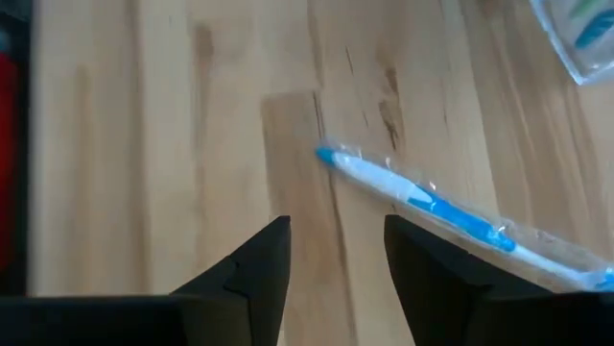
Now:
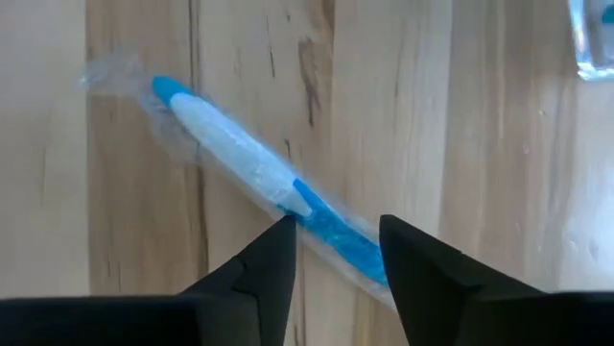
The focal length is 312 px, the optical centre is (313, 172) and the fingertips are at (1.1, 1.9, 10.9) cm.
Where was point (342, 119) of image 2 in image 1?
[413, 142]
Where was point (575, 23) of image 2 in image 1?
[558, 52]
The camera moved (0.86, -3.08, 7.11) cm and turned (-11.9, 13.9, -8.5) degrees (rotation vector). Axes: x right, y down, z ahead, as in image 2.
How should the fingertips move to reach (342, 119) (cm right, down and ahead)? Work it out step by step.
In image 1: (413, 142)
Lens distortion: small
Corrected for the turn = (413, 142) rotated by (11.9, -13.9, 8.5) degrees = (344, 87)
Disparity in y = 87 - 119 = -32 px
Pixels from centre = 87 - 172 = -85 px
Depth = (focal length * move down - pixels from centre * move ahead) / disparity = (312 * (-3.08) - (-85) * 7.11) / (-32) = (-960.96 - (-604.35)) / (-32) = -356.61 / (-32) = 11.1 cm
Right of the camera = (x - centre x) * depth / focal length = (342 - 313) * 11.1 / 312 = 1.0 cm
Down from the camera = (y - centre y) * depth / focal length = (119 - 172) * 11.1 / 312 = -1.9 cm
From the fingertips = (right, down, depth) - fingertips = (1.0, -1.9, 11.1) - (1.1, 1.9, 10.9) = (-0.1, -3.8, 0.2) cm
Would the fingertips close on that exact spot? no
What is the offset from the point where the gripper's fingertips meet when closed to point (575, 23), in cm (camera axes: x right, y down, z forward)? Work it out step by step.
In image 1: (558, 52)
Lens distortion: small
Corrected for the turn = (558, 52) rotated by (11.9, -13.9, 8.5) degrees = (486, 27)
Disparity in x = 486 - 575 = -89 px
Pixels from centre = 486 - 313 = 173 px
Depth = (focal length * move right - pixels from centre * move ahead) / disparity = (312 * 0.86 - 173 * 7.11) / (-89) = (268.32 - 1230.03) / (-89) = -961.71 / (-89) = 10.8 cm
Right of the camera = (x - centre x) * depth / focal length = (575 - 313) * 10.8 / 312 = 9.1 cm
Down from the camera = (y - centre y) * depth / focal length = (23 - 172) * 10.8 / 312 = -5.2 cm
From the fingertips = (right, down, depth) - fingertips = (9.1, -5.2, 10.8) - (1.1, 1.9, 10.9) = (8.0, -7.1, -0.1) cm
Would the fingertips close on that exact spot? no
